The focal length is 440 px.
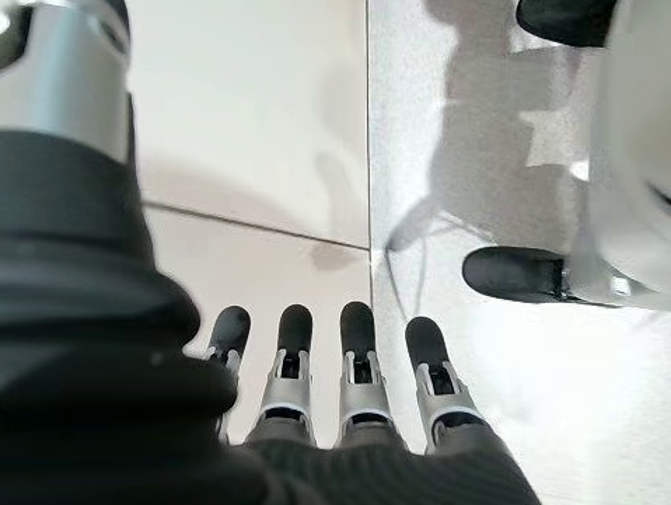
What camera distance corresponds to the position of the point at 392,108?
2.066 ft

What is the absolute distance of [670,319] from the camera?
0.55 m

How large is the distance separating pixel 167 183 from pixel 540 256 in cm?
48.8

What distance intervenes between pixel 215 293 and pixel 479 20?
570mm

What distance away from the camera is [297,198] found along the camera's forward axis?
34.4 centimetres

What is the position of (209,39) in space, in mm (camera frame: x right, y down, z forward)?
(-69, -116, 234)

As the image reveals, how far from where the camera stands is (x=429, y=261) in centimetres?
61.0

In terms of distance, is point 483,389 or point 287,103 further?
point 483,389

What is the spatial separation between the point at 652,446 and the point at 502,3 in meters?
0.58

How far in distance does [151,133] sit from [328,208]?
0.23 meters

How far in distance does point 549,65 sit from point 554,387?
1.344ft

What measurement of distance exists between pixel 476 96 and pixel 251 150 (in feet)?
1.44

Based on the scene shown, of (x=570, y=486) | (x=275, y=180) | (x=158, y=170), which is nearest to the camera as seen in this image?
(x=158, y=170)

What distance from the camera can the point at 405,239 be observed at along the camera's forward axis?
61.8 cm

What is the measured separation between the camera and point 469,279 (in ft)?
1.94

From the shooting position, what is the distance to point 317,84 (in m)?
0.38

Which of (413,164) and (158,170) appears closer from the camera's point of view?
(158,170)

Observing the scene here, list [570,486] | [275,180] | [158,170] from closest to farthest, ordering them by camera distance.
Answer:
[158,170] → [275,180] → [570,486]

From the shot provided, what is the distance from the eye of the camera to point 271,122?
0.30 meters

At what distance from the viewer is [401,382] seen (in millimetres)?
607

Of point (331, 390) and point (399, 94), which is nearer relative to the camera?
point (331, 390)

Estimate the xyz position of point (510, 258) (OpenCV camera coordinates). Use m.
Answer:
(0.219, 0.007, 0.570)

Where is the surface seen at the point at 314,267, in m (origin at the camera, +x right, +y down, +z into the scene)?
(-0.018, 0.013, 0.374)
